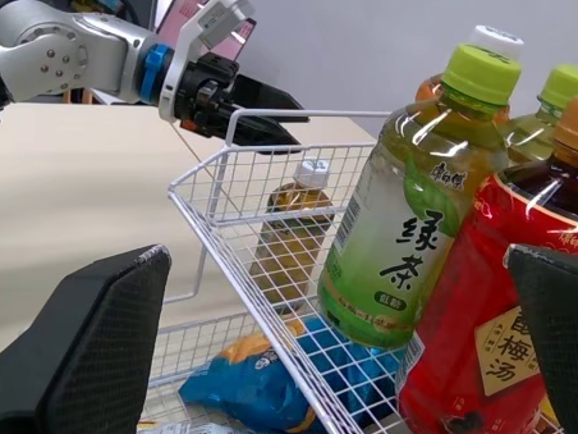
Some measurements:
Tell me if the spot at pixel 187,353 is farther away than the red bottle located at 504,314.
Yes
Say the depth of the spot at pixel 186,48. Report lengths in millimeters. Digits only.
372
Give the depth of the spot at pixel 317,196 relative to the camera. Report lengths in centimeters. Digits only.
42.3
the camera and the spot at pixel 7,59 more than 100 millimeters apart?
Yes
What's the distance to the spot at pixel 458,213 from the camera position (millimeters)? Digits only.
208
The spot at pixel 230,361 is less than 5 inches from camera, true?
No
